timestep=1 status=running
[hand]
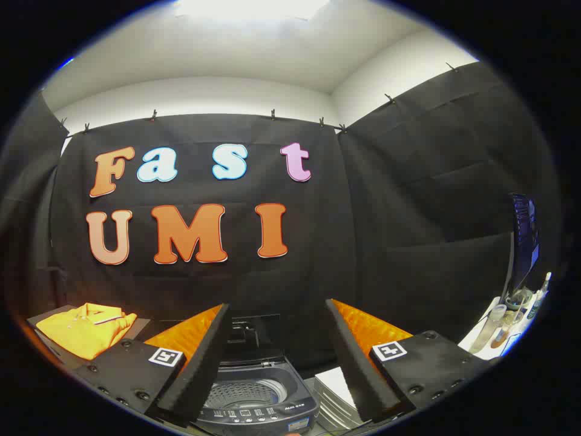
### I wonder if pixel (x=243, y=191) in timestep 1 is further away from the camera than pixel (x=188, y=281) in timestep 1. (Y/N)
Y

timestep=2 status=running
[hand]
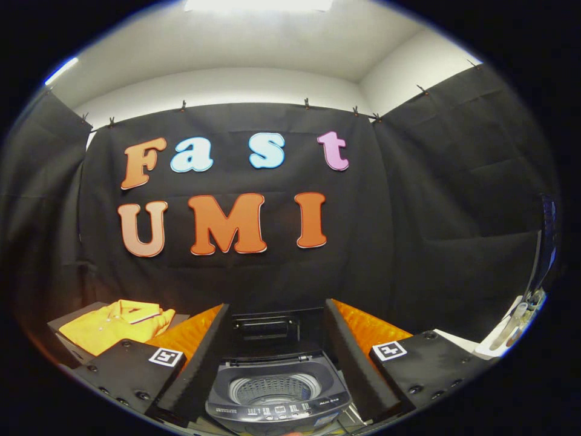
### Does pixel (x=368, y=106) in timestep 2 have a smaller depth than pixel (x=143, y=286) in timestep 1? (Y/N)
N

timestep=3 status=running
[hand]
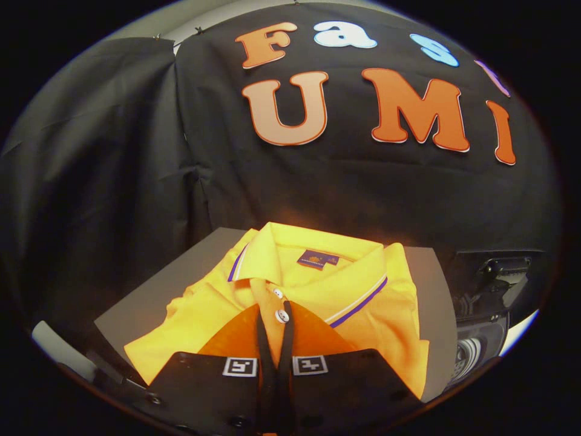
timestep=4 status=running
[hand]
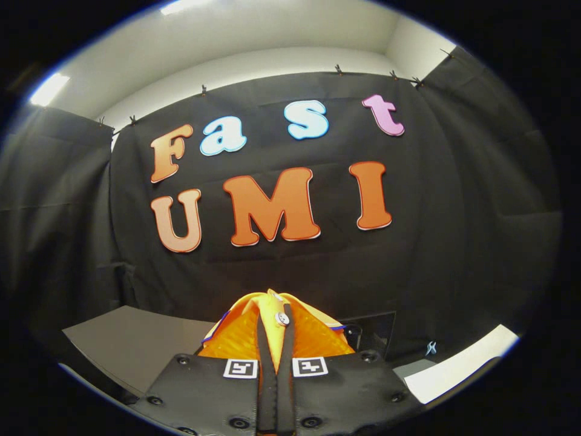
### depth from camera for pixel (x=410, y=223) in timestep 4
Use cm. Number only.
75.9

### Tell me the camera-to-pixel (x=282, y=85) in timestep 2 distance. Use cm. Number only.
119.2

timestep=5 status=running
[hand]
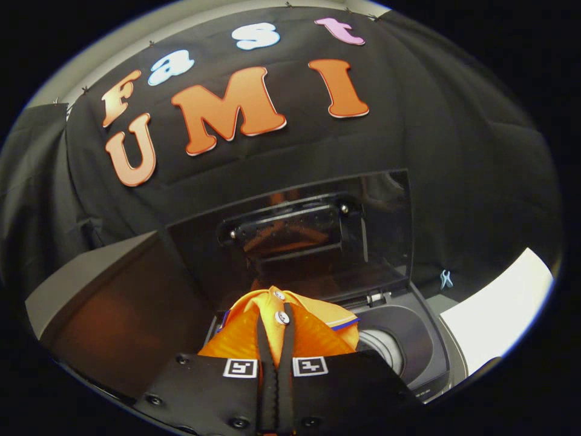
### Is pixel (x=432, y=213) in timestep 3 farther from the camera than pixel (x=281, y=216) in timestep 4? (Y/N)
N

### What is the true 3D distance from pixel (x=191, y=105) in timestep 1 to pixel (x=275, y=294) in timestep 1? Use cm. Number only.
154.2

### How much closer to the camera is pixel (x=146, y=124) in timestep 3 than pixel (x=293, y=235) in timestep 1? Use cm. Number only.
58.9

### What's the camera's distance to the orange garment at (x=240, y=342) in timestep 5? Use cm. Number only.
8.2

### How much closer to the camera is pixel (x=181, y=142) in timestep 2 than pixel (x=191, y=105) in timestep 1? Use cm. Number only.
13.8

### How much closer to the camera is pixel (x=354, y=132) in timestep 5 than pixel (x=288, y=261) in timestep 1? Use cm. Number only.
41.6

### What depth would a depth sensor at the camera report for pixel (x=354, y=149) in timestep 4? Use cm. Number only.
77.4

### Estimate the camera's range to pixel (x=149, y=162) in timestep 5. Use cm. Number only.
61.4

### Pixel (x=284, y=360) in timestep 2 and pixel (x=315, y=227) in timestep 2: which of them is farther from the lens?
pixel (x=315, y=227) in timestep 2

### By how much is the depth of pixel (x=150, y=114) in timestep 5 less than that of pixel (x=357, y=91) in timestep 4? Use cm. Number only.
26.3

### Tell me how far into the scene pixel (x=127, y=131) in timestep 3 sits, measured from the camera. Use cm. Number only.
41.4

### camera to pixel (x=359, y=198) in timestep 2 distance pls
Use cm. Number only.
111.0

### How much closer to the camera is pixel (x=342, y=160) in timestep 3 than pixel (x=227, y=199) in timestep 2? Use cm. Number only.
30.3

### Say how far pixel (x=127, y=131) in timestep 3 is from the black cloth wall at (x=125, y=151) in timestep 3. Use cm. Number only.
8.6

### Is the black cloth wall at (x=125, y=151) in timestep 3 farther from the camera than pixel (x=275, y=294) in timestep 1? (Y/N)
N

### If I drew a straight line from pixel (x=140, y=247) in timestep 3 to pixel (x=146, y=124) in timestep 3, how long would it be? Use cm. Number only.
52.7

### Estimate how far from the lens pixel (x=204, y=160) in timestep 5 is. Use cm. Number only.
63.0

